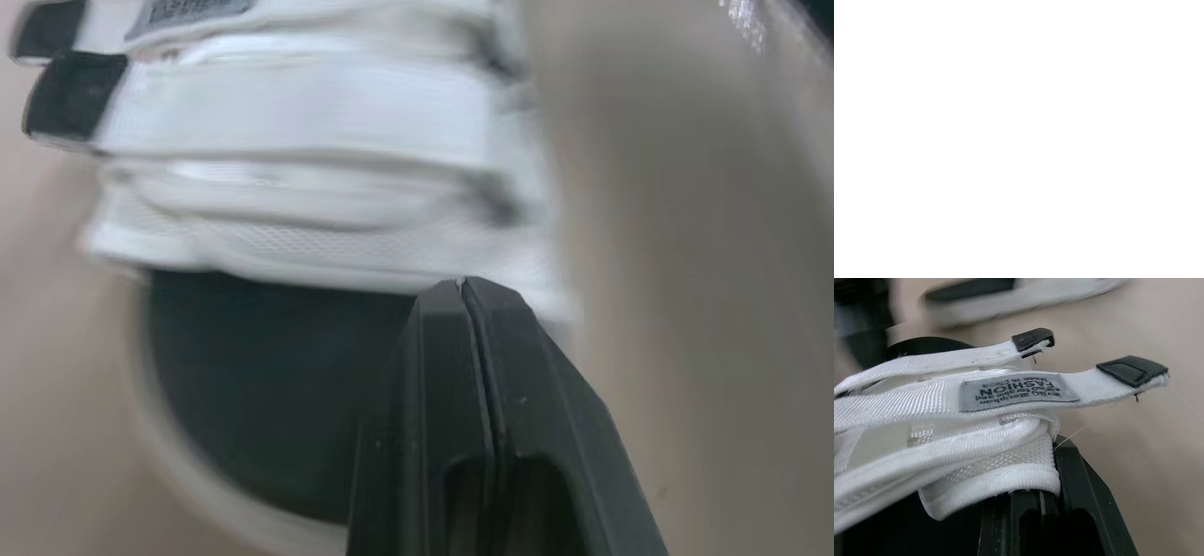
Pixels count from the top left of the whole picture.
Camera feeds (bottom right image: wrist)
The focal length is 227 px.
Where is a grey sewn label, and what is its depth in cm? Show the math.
Position in the image: (1018, 393)
Edges: (959, 396), (1067, 385)
Size in pixels = sqrt((1067 - 959)^2 + (396 - 385)^2) = 109 px
True size: about 3.6 cm
Distance from the camera = focal length * true size / size in pixels = 227 * 3.6 / 109 = 7.5 cm
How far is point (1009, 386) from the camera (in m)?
0.07
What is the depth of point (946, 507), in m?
0.06
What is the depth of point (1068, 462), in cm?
6.8
